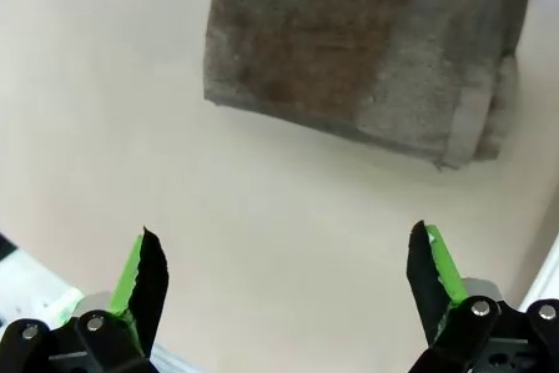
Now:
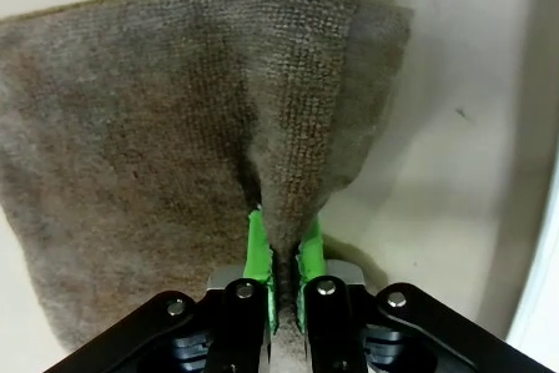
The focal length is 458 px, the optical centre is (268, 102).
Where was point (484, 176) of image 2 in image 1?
out of view
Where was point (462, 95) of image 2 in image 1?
out of view
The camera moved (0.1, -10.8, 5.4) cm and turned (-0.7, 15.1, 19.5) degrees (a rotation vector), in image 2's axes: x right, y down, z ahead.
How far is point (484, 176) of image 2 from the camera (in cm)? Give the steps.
Same point in image 1: out of view, so can't triangulate
Depth: about 14.8 cm
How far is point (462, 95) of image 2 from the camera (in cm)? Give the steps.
Same point in image 1: out of view, so can't triangulate
Depth: about 14.0 cm
